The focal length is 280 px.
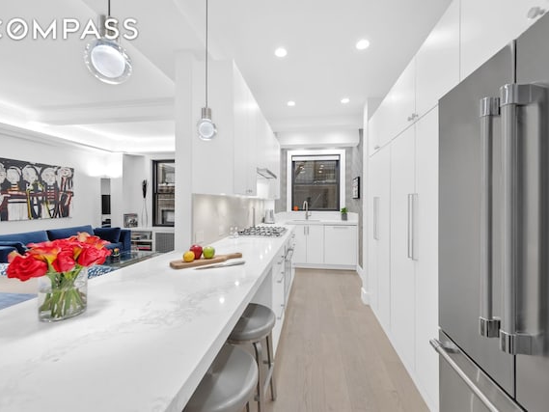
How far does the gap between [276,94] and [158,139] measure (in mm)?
4414

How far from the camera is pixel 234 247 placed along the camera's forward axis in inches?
95.8

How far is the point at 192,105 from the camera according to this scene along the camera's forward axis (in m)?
2.32

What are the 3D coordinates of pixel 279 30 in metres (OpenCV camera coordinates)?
(0.04, -1.55, 2.47)

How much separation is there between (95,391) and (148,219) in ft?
24.5

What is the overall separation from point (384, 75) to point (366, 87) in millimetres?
356

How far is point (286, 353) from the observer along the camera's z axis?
2.45 metres

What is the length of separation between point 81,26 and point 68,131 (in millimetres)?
4224

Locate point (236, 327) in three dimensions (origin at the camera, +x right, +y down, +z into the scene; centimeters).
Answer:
(-21, 67, 154)

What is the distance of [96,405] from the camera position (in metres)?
0.54

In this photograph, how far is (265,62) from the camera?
9.97ft

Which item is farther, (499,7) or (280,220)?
(280,220)

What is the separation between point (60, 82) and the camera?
141 inches

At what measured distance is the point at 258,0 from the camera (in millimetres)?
2089

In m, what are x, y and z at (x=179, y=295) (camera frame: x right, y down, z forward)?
(-0.40, 0.38, 1.19)

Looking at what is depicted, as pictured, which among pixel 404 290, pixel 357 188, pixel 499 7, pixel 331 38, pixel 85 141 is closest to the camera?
pixel 499 7

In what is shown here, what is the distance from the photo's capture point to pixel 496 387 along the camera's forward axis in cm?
80

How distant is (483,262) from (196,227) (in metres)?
2.07

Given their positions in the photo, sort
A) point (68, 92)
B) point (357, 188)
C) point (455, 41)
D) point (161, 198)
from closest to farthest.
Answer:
point (455, 41) → point (68, 92) → point (357, 188) → point (161, 198)

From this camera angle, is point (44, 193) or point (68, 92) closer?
point (68, 92)

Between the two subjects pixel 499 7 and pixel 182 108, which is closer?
pixel 499 7

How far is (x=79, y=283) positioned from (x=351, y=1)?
249 cm

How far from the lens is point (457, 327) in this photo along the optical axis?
103 cm
